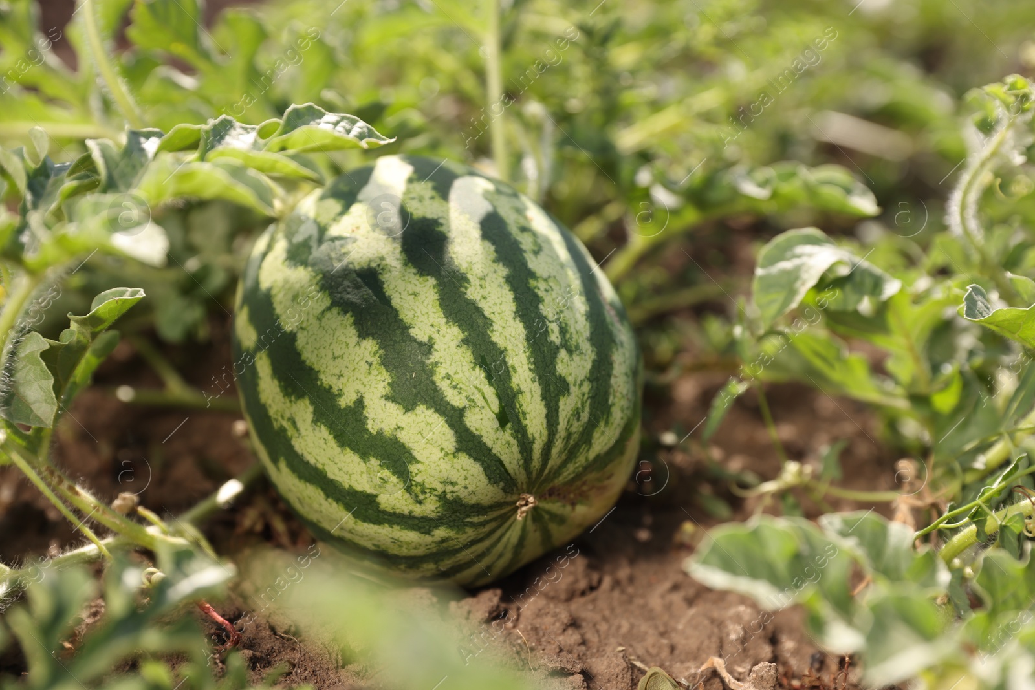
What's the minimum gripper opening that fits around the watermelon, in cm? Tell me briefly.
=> Close to 20.2 centimeters.
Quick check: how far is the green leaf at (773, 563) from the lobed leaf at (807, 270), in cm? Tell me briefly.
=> Close to 22.7 centimeters.
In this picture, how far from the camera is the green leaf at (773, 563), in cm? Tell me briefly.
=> 37.5 centimeters.
